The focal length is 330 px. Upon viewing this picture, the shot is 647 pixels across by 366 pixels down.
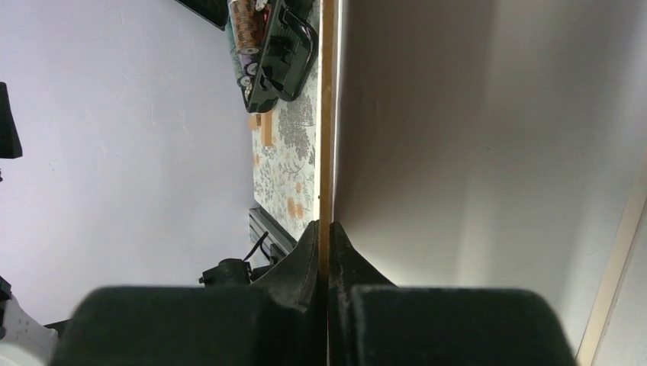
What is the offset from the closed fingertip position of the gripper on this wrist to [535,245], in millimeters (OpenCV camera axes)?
(132, 18, 56)

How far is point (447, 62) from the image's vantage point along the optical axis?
24.3cm

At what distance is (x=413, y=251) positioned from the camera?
30.0 cm

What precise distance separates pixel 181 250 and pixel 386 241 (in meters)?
0.666

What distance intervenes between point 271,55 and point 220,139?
1.264 ft

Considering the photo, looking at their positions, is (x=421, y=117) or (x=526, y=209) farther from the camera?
(x=421, y=117)

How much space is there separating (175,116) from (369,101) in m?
0.588

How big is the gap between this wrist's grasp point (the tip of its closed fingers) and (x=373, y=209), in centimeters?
19.4

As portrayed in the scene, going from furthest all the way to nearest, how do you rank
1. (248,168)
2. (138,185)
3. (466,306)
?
1. (248,168)
2. (138,185)
3. (466,306)

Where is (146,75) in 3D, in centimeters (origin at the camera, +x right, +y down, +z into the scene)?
(-39.0, -24.2, 70.9)

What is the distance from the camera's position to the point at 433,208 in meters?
0.273

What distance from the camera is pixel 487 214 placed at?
0.234 meters

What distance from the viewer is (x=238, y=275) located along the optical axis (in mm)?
548

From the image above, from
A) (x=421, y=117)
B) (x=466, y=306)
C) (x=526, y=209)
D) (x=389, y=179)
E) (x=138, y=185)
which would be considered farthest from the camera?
(x=138, y=185)

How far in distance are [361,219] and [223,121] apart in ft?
1.872

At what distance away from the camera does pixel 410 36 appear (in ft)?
0.889

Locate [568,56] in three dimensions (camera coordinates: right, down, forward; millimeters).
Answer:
(132, -72, 178)

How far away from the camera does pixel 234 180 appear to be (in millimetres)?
855

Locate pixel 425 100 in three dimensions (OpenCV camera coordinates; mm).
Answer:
(79, -70, 264)

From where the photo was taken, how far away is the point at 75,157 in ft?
2.239

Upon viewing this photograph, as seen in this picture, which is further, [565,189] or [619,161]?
[565,189]

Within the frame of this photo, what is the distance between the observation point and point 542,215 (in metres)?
0.200

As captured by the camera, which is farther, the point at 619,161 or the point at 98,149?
the point at 98,149

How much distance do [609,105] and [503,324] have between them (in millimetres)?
191

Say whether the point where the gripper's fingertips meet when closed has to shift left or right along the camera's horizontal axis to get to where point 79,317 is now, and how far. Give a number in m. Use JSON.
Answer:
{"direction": "left", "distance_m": 0.024}

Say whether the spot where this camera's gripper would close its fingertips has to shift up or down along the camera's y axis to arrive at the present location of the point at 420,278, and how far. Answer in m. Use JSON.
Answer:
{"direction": "down", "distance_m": 0.065}
